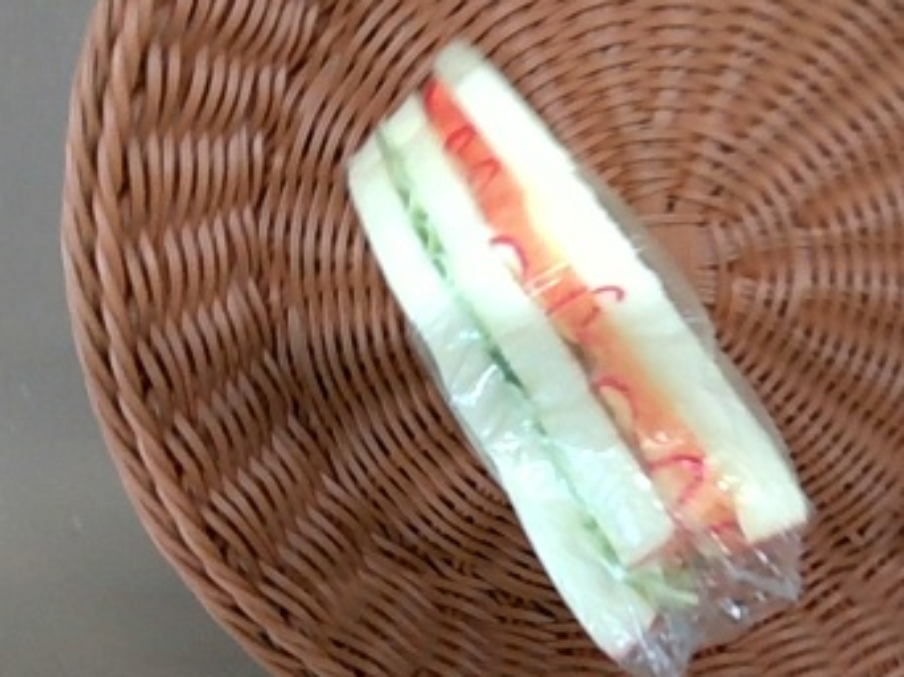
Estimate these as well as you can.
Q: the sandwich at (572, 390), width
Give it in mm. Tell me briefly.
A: A gripper closing on the sandwich at (572, 390) needs an opening of about 54 mm.
